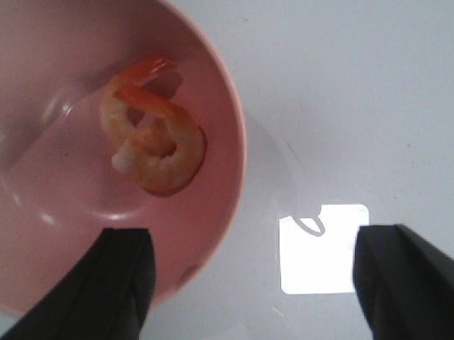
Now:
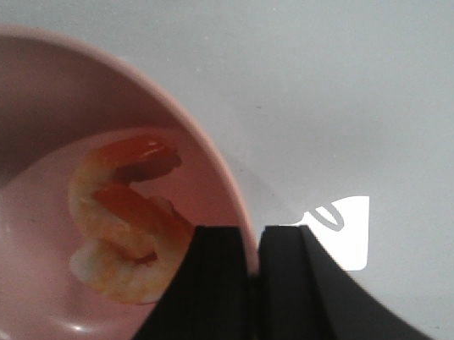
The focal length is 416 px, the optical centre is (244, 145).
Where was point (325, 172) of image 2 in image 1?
[303, 70]
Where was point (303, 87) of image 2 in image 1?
[283, 5]
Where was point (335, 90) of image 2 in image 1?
[308, 6]
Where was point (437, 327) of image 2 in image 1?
[397, 195]
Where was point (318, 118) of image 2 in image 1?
[295, 29]
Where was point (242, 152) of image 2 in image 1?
[238, 57]
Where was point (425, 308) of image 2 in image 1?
[387, 179]
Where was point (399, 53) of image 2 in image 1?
out of view
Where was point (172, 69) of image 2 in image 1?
out of view
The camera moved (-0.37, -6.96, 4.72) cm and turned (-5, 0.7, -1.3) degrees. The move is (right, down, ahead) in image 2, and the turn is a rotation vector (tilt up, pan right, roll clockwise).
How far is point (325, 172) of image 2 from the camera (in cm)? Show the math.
Same point in image 1: (303, 70)
Lens distortion: small
With the camera's turn undone = (303, 70) rotated by (5, -0.7, 1.3) degrees = (301, 33)
Disparity in y = 33 - 172 = -139 px
Pixels from centre = 33 - 145 = -112 px
Depth = (focal length · move down - pixels from centre · move ahead) / disparity = (416 · (-6.96) - (-112) · 4.72) / (-139) = (-2895.36 - (-528.64)) / (-139) = -2366.72 / (-139) = 17.0 cm
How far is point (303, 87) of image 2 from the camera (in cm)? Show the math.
Same point in image 1: (283, 5)
Lens distortion: small
With the camera's turn undone = (283, 5) rotated by (5, -0.7, 1.3) degrees = (283, -36)
Disparity in y = -36 - 87 = -123 px
Pixels from centre = -36 - 145 = -181 px
Depth = (focal length · move down - pixels from centre · move ahead) / disparity = (416 · (-6.96) - (-181) · 4.72) / (-123) = (-2895.36 - (-854.32)) / (-123) = -2041.04 / (-123) = 16.6 cm
